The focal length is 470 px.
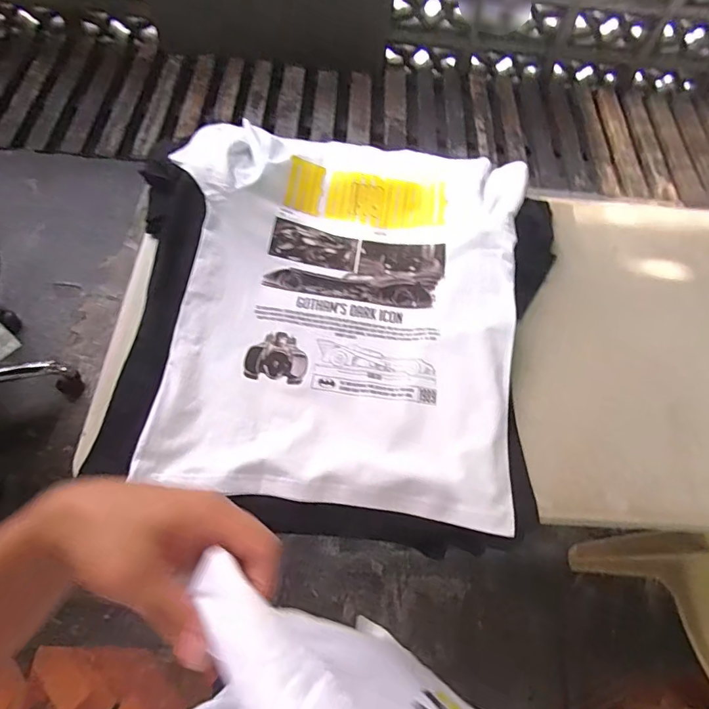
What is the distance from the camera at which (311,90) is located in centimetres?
237.1

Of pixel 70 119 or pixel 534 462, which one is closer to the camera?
pixel 534 462

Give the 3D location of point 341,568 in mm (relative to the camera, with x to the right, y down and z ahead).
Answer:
(-36, 593, 1303)

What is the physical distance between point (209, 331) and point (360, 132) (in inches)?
73.97

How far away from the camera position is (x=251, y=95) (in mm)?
2315

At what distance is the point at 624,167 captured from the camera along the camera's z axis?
2.265 meters

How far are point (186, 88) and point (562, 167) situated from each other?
6.220 feet

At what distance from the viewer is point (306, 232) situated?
798mm

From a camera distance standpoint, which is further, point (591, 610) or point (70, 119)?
point (70, 119)

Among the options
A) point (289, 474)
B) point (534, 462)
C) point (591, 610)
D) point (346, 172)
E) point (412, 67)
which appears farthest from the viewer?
point (412, 67)

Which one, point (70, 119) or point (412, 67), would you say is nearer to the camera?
point (70, 119)

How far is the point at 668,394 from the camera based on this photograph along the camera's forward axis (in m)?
0.750

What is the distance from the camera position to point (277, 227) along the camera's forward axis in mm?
784

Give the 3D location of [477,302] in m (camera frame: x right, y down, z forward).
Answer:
(0.192, -0.080, 0.731)

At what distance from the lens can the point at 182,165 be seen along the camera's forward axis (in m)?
0.758

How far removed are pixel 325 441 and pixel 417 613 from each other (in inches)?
35.66

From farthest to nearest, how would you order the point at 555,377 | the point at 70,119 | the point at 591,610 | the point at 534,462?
the point at 70,119, the point at 591,610, the point at 555,377, the point at 534,462

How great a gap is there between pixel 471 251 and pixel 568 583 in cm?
105.3

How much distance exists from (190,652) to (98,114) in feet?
8.859

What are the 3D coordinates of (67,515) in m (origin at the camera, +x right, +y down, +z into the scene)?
(-0.165, 0.092, 0.270)

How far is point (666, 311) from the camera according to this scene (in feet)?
2.701

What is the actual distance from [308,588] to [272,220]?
0.994 metres

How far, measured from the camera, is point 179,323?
696 mm
